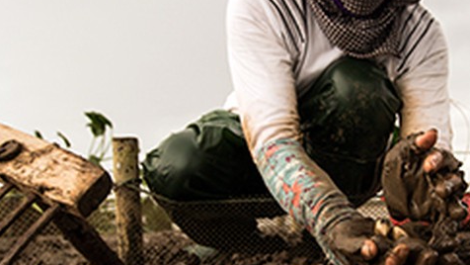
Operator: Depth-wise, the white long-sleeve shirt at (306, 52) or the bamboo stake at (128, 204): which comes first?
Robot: From the camera's viewpoint, the closer of the white long-sleeve shirt at (306, 52) and the bamboo stake at (128, 204) is the white long-sleeve shirt.
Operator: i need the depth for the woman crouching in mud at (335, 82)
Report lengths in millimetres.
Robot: The range from the camera to the woman crouching in mud at (335, 82) is 1203mm.
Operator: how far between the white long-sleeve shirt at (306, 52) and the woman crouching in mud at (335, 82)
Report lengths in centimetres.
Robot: A straight line from the white long-sleeve shirt at (306, 52) to the woman crouching in mud at (335, 82) would be 7.9cm long.
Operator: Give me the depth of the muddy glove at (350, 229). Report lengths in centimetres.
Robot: The muddy glove at (350, 229) has a depth from the camera of 90.0cm.
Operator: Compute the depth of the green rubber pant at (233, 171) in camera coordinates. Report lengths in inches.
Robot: The camera is separated from the green rubber pant at (233, 171) by 53.5in.
